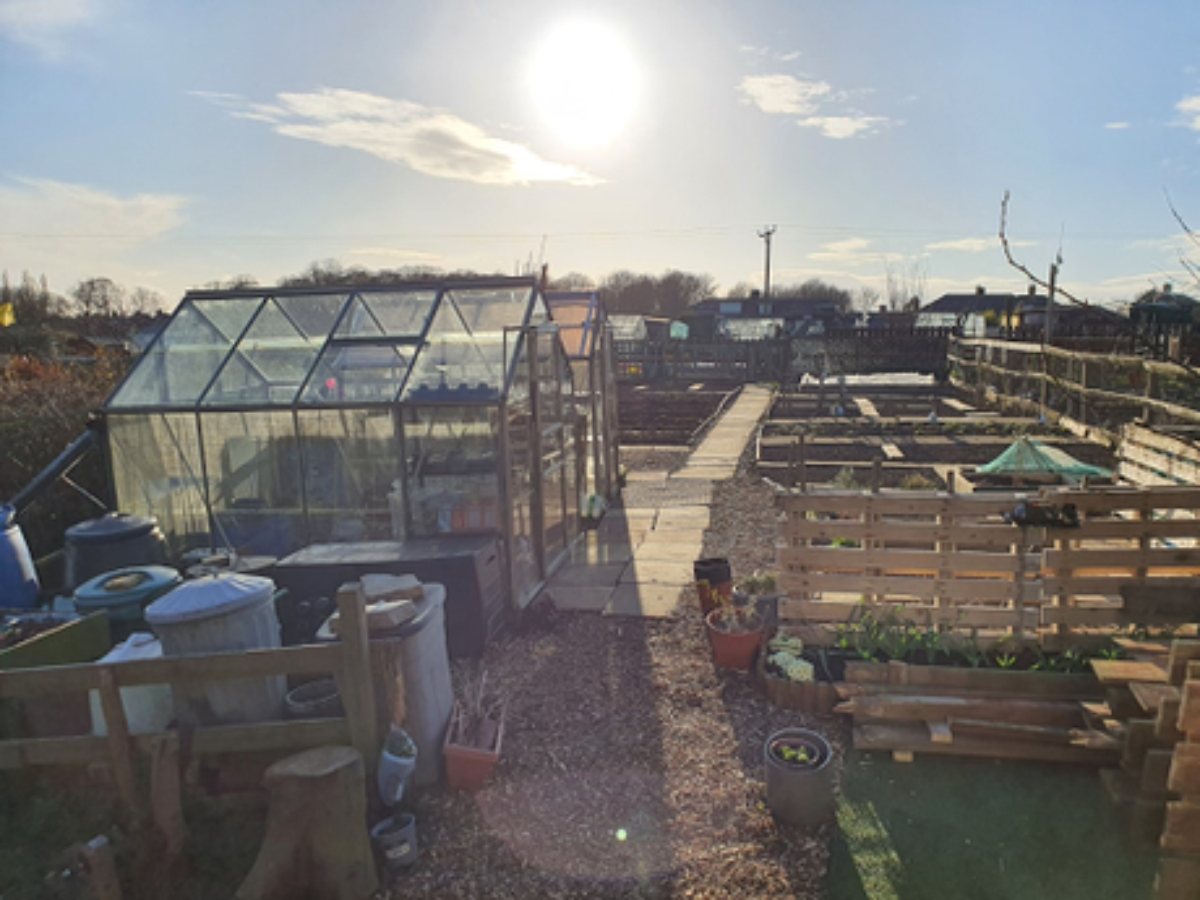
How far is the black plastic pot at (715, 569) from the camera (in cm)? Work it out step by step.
Edges: (693, 571), (732, 571)
True span ≈ 35.2 cm
Apparent span = 732 − 693 = 39 px
Focal length ≈ 710 px
Depth = focal length × true span ÷ apparent span = 710 × 35.2 ÷ 39 = 640.8 cm
